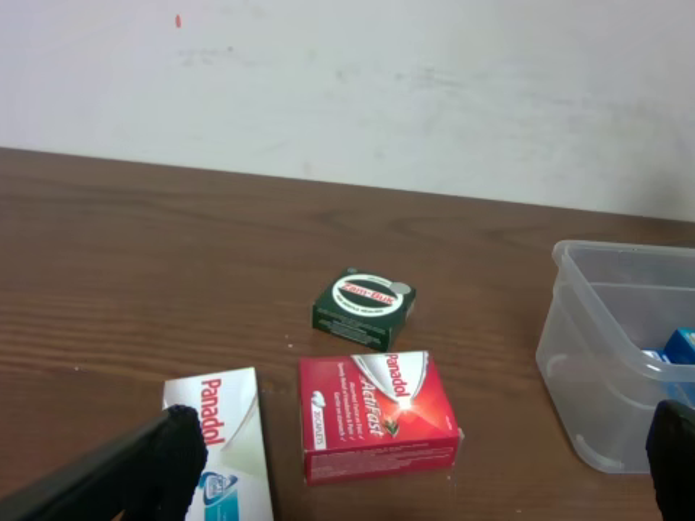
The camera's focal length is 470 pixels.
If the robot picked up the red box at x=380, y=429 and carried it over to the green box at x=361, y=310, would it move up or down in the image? Up
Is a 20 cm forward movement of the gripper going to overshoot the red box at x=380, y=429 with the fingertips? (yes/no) Yes
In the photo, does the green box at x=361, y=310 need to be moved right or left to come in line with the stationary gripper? Right
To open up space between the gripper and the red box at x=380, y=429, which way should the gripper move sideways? Right
